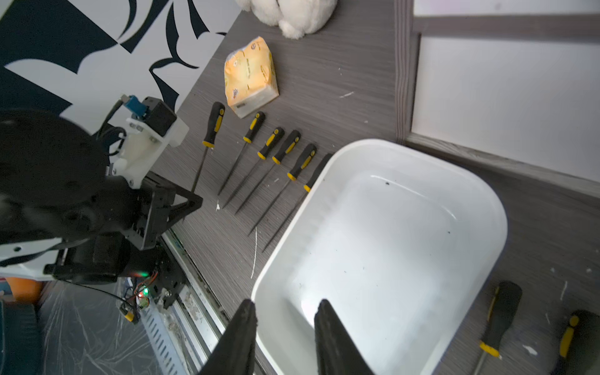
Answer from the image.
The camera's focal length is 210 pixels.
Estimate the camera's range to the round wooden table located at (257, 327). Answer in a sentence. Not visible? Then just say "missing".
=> missing
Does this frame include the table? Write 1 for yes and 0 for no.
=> 1
